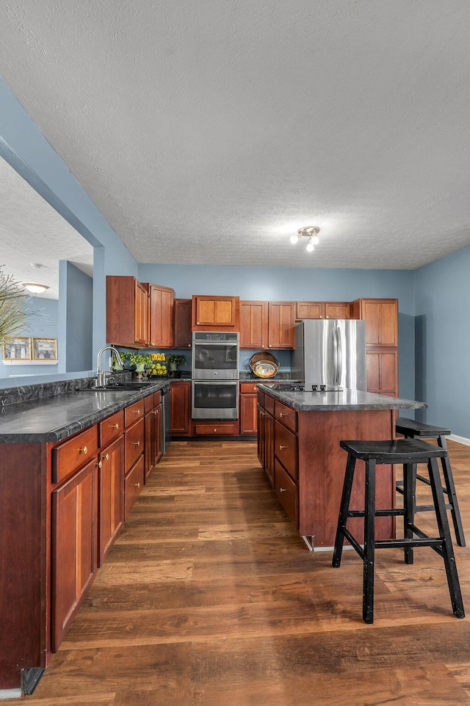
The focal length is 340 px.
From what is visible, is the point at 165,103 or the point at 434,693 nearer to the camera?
the point at 434,693

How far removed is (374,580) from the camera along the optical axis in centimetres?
179

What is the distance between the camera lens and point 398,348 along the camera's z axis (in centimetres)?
545

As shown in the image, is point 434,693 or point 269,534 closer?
point 434,693

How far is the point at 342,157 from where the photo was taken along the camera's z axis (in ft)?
8.35

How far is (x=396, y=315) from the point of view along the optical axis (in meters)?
5.24

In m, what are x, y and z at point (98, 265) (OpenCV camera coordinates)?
(-1.46, -0.94, 3.60)

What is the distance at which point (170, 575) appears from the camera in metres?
1.82

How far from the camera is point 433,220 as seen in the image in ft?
12.2

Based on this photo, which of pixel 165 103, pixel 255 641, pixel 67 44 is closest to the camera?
pixel 255 641

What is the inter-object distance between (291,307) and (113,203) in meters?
3.04

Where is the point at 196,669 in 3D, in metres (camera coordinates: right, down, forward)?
(-0.14, 1.18, 1.25)

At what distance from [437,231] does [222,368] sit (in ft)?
10.7

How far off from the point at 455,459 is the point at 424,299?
2716 millimetres

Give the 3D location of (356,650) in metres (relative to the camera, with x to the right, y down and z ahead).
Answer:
(0.48, 1.18, 1.34)

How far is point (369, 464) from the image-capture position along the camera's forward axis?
1.58 m

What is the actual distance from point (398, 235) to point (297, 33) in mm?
3160

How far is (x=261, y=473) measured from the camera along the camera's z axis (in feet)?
11.4

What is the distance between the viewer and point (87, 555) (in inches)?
60.3

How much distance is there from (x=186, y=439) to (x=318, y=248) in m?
3.34

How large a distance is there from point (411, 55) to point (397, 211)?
6.52 feet

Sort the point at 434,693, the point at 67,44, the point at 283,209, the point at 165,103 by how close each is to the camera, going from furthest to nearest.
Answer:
1. the point at 283,209
2. the point at 165,103
3. the point at 67,44
4. the point at 434,693

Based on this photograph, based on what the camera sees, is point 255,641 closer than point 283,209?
Yes
